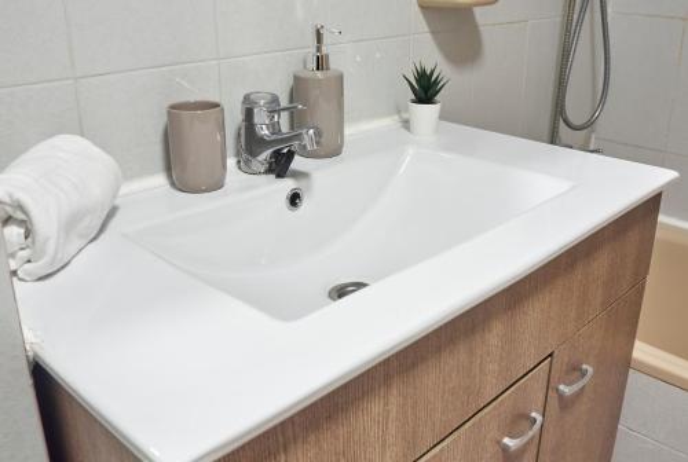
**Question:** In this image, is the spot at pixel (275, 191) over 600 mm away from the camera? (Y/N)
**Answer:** Y

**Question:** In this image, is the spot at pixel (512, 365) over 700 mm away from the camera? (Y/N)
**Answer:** Y

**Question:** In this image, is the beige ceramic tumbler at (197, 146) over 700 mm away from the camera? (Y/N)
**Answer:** Y

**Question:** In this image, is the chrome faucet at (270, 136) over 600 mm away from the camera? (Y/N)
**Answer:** Y

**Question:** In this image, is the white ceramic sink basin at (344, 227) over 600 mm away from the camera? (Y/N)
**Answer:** Y

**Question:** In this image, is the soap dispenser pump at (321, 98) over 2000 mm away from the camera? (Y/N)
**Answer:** N

